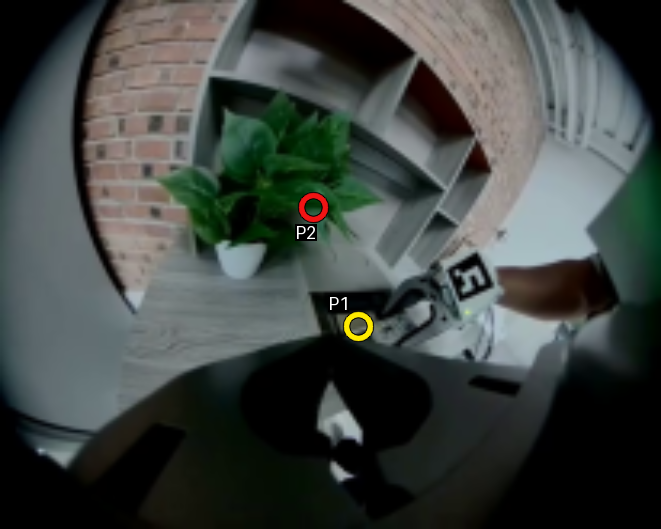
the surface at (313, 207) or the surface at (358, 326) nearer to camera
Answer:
The surface at (313, 207).
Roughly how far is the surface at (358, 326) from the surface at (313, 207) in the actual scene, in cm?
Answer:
About 23.3 cm.
